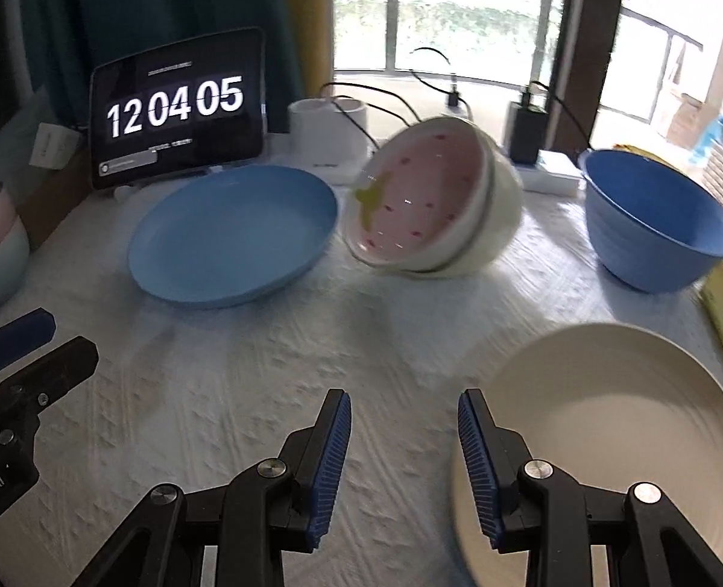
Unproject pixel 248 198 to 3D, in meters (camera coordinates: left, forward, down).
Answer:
(0.115, 0.355, -0.095)

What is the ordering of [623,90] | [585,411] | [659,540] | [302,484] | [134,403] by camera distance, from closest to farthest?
[659,540], [302,484], [585,411], [134,403], [623,90]

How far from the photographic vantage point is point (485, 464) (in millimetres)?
78

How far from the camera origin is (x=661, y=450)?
0.152 m

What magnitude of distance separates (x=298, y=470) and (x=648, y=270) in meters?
0.279

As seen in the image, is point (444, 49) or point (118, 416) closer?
point (118, 416)

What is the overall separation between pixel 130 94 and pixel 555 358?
1.734 feet

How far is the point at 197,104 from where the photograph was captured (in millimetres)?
377

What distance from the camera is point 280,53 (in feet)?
1.226

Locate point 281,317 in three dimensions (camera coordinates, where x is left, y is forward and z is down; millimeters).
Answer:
(57, 258, 16)

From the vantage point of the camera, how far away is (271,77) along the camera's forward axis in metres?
0.397

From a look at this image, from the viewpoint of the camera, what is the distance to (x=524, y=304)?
10.19 inches

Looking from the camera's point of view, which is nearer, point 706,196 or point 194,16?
point 706,196

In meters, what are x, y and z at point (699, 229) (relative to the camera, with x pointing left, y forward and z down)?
(-0.320, 0.241, -0.065)

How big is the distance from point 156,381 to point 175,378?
1.5cm

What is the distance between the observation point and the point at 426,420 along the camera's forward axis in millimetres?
200

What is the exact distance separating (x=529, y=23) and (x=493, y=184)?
6.058 feet

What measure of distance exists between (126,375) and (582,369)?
11.85 inches

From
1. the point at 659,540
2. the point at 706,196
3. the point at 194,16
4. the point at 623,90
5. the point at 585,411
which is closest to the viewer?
the point at 659,540

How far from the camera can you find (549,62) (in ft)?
4.743

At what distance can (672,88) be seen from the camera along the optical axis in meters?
1.258

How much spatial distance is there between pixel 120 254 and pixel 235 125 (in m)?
0.198

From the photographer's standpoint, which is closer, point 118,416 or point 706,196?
point 118,416
